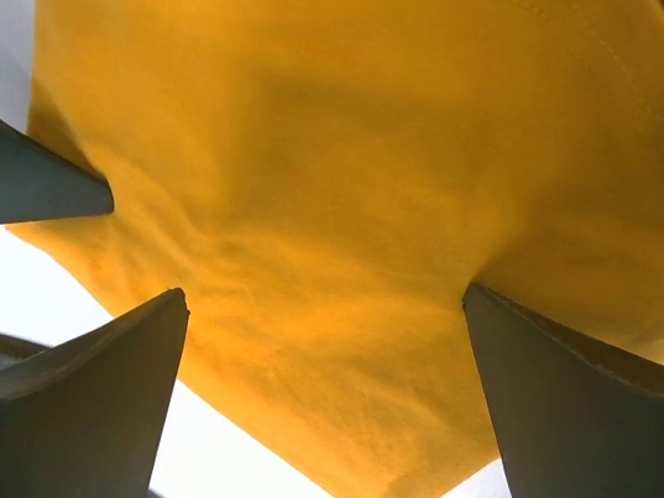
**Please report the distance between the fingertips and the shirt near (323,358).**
Around 2.2 inches to the shirt near (323,358).

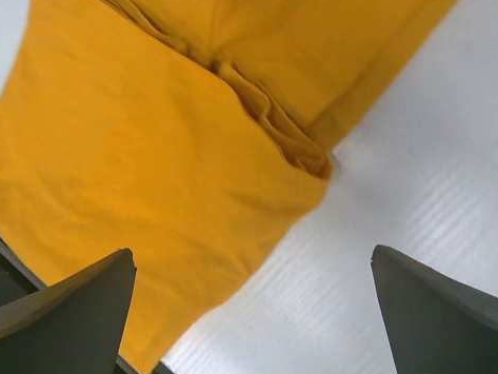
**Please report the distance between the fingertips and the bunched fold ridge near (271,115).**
Around 4.4 inches to the bunched fold ridge near (271,115).

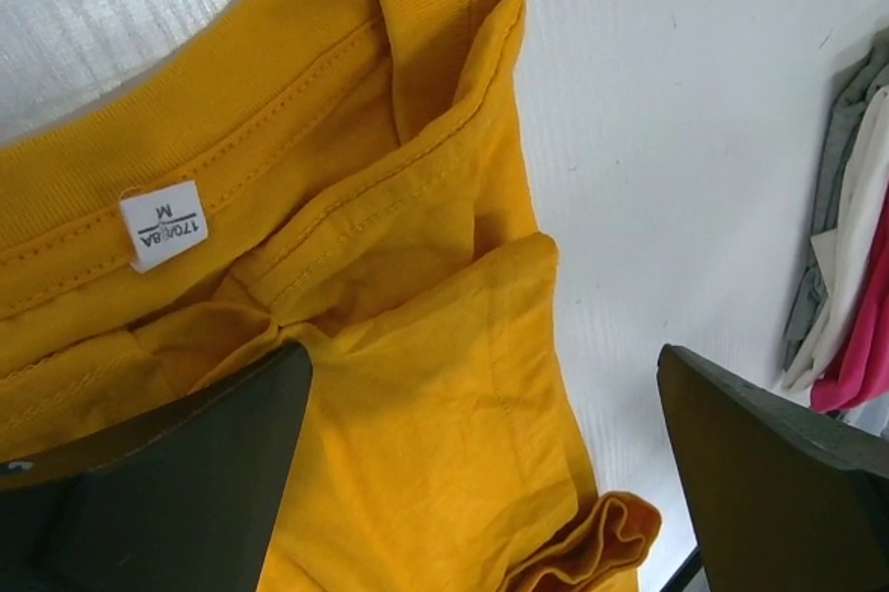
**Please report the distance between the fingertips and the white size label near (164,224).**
Around 3.0 inches to the white size label near (164,224).

